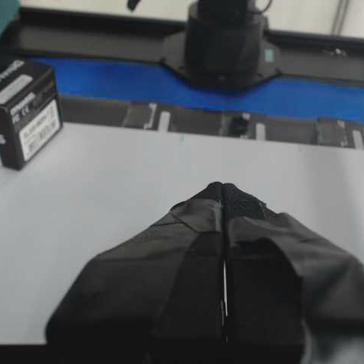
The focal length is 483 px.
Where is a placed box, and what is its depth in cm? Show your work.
Position in the image: (28, 112)
Opposite edges: (29, 60), (29, 160)
Span in the image = 160 − 60 = 100 px
Actual span ≈ 7.3 cm
Depth = focal length × actual span / span in the image = 483 × 7.3 / 100 = 35.3 cm
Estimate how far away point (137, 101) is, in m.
0.511
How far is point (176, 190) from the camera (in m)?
0.345
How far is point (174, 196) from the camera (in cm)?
33.9
